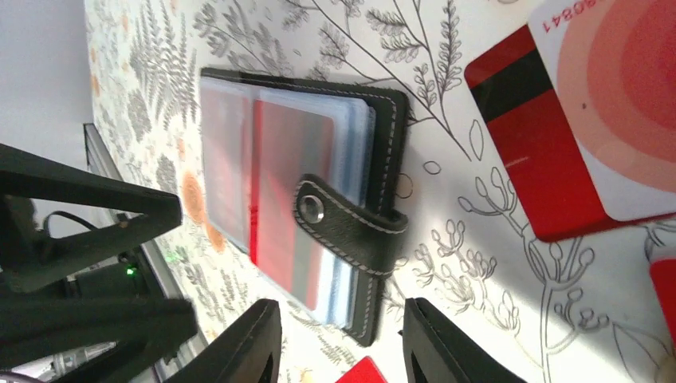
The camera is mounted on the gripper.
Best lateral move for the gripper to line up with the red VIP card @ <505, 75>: right.
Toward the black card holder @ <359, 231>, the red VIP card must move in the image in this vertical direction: down.
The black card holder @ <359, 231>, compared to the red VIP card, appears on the left side in the image.
